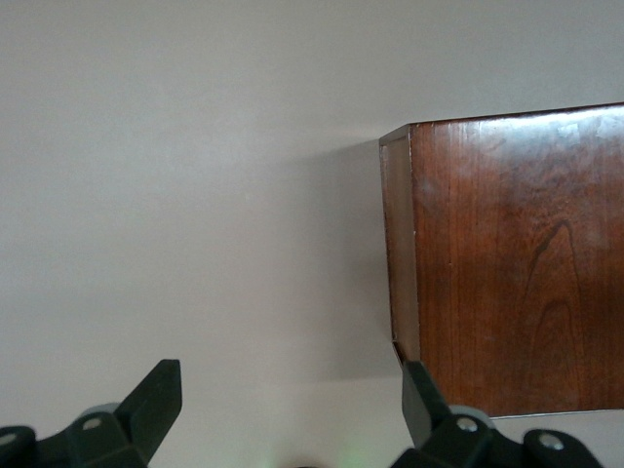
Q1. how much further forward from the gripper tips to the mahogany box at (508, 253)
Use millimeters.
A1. Approx. 243 mm.

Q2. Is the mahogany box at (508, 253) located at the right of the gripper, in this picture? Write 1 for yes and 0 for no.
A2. 1

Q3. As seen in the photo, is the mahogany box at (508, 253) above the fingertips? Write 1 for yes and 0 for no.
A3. 1.

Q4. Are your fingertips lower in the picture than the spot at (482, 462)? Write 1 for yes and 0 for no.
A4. 0.

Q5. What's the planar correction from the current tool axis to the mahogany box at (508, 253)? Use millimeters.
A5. Right 218 mm and up 24 mm.

